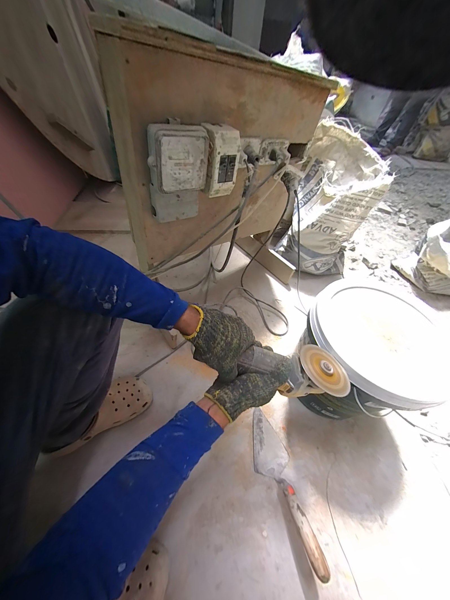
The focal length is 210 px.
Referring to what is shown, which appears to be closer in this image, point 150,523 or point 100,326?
point 150,523

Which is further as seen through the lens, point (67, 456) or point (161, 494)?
point (67, 456)

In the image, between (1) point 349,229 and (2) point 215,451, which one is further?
(1) point 349,229

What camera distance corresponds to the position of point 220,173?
1.608ft

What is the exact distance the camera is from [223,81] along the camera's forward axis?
1.377 ft

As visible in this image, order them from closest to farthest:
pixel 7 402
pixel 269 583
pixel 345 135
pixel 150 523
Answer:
pixel 150 523 → pixel 7 402 → pixel 269 583 → pixel 345 135

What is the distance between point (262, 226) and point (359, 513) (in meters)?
0.916

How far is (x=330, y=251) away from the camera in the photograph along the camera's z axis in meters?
0.944

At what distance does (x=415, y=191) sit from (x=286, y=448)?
2.614 metres

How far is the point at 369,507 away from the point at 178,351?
2.163ft

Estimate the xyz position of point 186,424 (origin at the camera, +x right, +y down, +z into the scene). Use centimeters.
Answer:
(-5.9, 19.2, 32.3)

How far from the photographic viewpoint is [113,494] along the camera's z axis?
0.268 meters

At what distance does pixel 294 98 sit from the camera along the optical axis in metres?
0.545

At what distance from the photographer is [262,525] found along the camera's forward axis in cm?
48.7

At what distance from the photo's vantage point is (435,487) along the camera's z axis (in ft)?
1.832

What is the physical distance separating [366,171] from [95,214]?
55.14 inches

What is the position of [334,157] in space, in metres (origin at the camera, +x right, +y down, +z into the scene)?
(0.477, -0.620, 0.912)

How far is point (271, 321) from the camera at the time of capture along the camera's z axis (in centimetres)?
84.8

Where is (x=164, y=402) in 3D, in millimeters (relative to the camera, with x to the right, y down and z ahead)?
(-183, 309, 630)

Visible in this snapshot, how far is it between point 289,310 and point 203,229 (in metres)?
0.496

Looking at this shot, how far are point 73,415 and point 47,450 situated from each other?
0.150m

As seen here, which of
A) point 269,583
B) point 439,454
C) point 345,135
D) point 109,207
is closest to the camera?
point 269,583

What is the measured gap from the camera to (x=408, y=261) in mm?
1121
